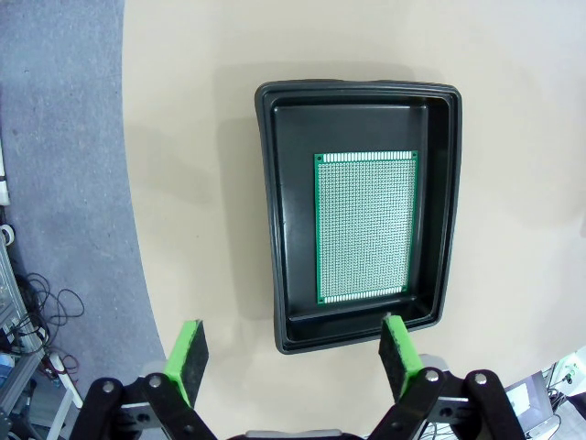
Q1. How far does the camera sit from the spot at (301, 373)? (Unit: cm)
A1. 28.8 cm

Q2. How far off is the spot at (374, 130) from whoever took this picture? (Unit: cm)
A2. 22.0 cm

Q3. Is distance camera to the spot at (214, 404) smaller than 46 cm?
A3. yep

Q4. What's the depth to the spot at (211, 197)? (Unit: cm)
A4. 22.2 cm

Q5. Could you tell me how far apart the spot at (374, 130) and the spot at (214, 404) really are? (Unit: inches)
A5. 11.3 in

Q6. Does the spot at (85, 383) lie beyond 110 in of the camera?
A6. nope

